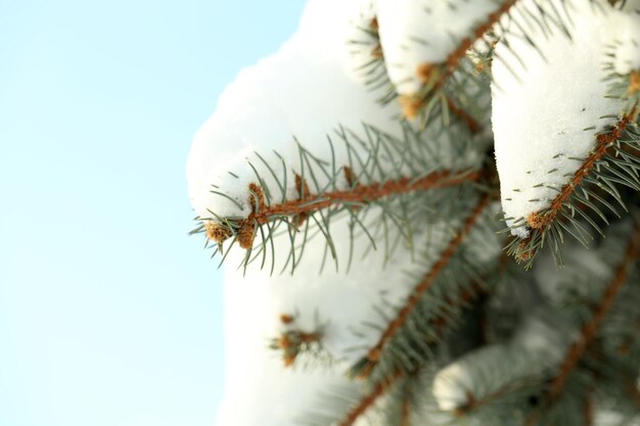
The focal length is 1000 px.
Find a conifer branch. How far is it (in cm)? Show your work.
Location: (327, 201)
Endpoints: (207, 228), (478, 173)
Size in the image = sqrt((478 - 207)^2 + (228 - 173)^2) = 277 px
Physical size: about 13.0 cm
Distance = focal length * physical size / size in the image = 1000 * 13.0 / 277 = 46.9 cm
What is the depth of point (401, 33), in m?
0.441
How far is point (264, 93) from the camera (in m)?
0.506
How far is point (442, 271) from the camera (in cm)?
55.0
